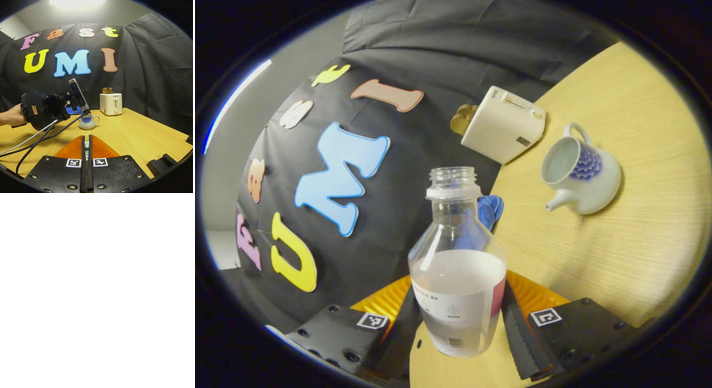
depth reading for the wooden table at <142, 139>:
24 cm
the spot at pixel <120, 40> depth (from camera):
82 cm
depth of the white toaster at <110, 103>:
55 cm
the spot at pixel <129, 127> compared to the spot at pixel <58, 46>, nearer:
the spot at pixel <129, 127>
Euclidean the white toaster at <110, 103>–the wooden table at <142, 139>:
34 cm
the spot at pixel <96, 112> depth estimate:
67 cm
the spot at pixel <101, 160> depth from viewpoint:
6 cm
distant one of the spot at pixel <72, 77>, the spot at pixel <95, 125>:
the spot at pixel <72, 77>
